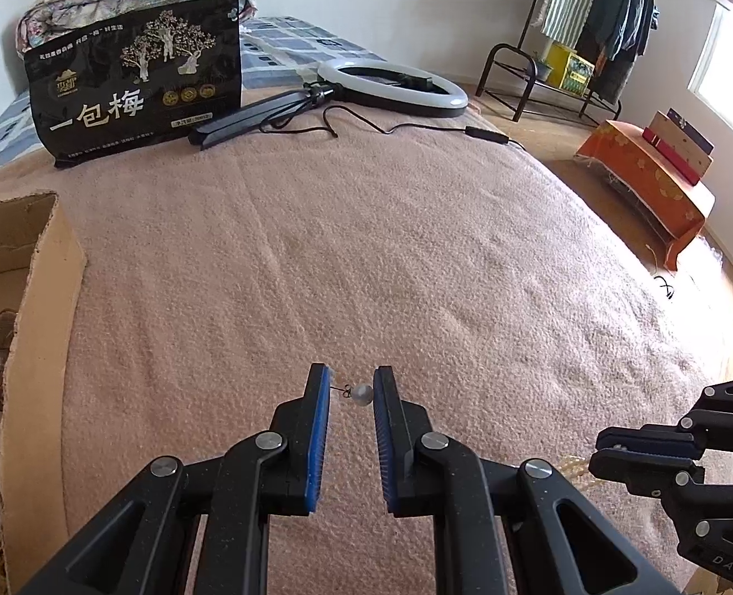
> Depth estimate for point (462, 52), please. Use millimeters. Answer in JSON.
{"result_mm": 1611}
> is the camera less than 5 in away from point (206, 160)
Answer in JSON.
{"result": false}
